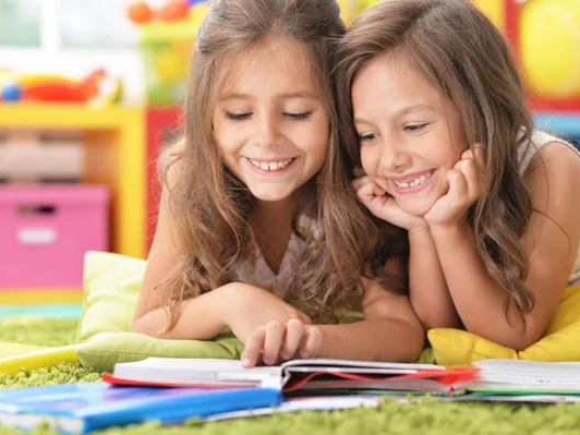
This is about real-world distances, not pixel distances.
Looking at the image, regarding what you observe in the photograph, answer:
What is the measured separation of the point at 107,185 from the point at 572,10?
1582 millimetres

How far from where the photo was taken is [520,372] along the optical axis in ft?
3.35

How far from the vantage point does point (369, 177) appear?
1330 millimetres

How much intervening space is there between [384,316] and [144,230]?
61.8 inches

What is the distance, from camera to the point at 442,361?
48.4 inches

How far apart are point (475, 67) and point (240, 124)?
34 cm

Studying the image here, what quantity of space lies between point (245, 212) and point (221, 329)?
223mm

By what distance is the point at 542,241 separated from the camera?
129 cm

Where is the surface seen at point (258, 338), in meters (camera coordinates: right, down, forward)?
(-0.03, 0.13, 1.01)

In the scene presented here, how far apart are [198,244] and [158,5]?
187 centimetres

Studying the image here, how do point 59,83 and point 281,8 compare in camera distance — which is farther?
point 59,83

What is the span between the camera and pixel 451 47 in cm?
125

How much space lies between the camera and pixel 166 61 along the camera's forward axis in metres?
2.80

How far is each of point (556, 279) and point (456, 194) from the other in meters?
0.22

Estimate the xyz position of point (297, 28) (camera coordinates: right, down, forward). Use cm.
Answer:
(1, -27, 130)

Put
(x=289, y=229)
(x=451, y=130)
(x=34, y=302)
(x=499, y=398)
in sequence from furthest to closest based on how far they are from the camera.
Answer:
(x=34, y=302), (x=289, y=229), (x=451, y=130), (x=499, y=398)

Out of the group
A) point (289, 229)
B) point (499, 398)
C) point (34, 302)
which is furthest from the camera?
point (34, 302)

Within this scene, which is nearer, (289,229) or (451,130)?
(451,130)

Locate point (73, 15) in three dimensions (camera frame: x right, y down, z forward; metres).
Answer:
(-0.79, -0.74, 3.34)

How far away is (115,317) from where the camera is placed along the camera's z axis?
5.01 ft

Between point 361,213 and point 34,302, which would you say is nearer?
point 361,213

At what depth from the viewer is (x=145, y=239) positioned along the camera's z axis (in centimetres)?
277

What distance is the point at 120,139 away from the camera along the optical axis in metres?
2.81
